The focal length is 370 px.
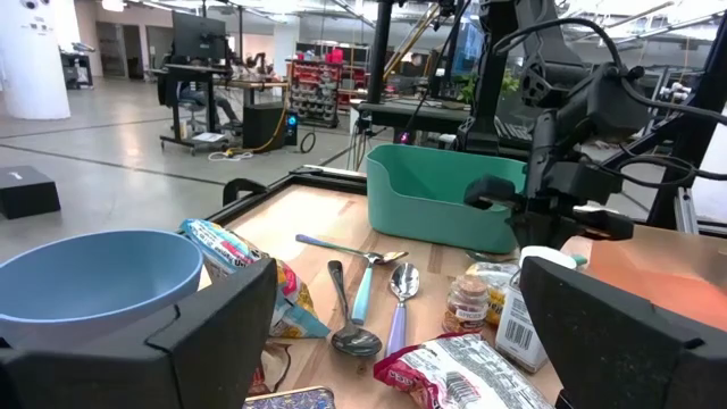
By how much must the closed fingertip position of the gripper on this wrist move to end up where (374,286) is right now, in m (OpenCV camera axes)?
(-0.001, 0.075, 0.333)

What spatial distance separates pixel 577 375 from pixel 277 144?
4.902 m

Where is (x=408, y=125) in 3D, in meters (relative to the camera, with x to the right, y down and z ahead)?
(0.146, -0.292, 1.297)

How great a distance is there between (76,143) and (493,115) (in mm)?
5255

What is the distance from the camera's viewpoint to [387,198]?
0.527 meters

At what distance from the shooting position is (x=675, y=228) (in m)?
0.663

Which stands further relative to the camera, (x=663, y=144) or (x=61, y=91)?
(x=61, y=91)

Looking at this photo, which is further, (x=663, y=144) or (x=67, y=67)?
(x=67, y=67)

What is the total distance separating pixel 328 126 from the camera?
5.182m

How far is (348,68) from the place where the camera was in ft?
15.561

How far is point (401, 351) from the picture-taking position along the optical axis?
30.0 cm

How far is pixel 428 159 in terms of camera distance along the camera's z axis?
0.690 metres

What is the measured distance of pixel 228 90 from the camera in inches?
196.58

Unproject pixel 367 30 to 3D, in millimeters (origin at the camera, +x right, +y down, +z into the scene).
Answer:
(8, -2312, 4750)

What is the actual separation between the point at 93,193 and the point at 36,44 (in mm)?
3041

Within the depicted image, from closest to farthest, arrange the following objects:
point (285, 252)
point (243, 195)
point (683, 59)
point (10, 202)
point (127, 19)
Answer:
point (285, 252)
point (243, 195)
point (10, 202)
point (683, 59)
point (127, 19)

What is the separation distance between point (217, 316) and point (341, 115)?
5520mm

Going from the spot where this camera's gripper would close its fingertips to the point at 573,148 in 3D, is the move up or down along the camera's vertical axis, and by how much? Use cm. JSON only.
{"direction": "up", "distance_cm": 8.7}

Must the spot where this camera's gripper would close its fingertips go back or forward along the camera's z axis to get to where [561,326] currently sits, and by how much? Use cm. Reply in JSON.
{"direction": "back", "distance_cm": 2.2}

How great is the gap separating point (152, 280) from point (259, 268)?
1.029 feet

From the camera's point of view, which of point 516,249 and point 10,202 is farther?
point 10,202

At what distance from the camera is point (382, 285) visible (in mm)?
447

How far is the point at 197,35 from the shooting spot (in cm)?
380.0

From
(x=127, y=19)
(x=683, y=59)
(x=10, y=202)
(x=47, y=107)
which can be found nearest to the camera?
(x=10, y=202)

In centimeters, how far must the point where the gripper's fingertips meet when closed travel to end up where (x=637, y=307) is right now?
5.7

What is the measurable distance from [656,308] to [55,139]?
597.1cm

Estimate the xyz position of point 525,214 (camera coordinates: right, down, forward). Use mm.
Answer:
(179, 6, 414)
